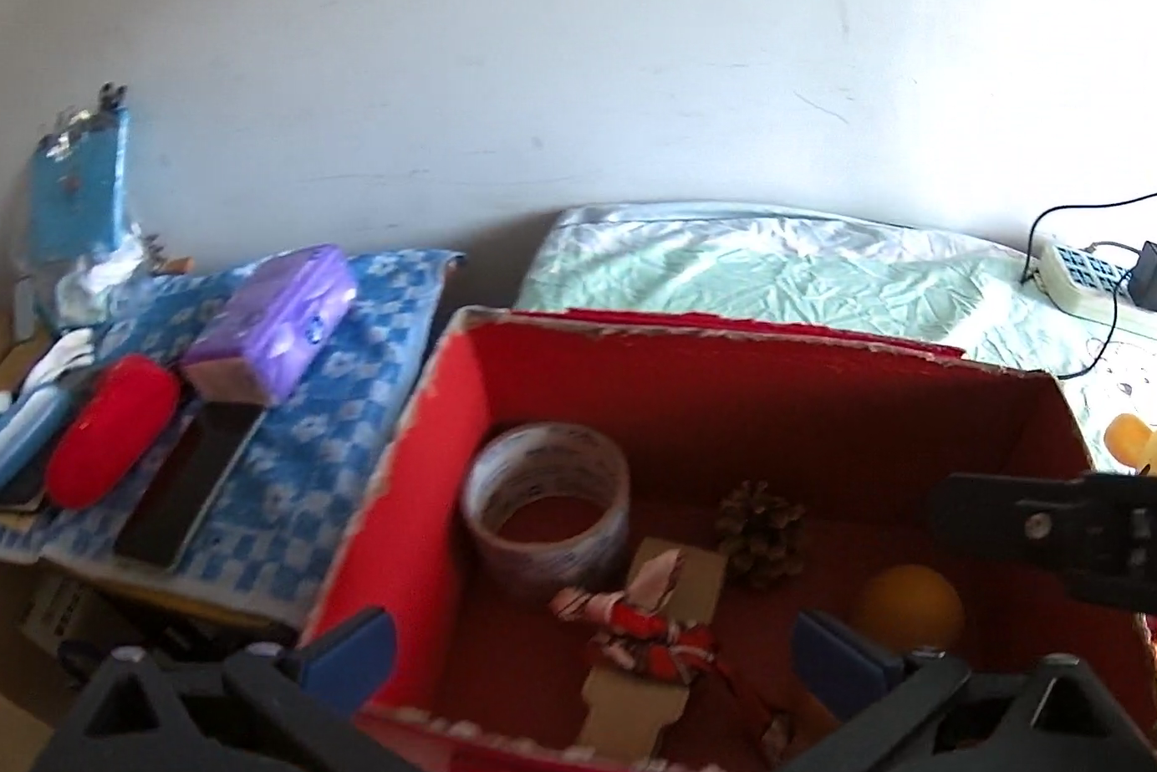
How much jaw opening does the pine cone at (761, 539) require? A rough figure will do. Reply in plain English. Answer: The real width of the pine cone at (761, 539) is roughly 45 millimeters.
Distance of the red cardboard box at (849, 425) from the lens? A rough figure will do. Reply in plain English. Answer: From where the picture was taken, the red cardboard box at (849, 425) is about 293 millimeters away.
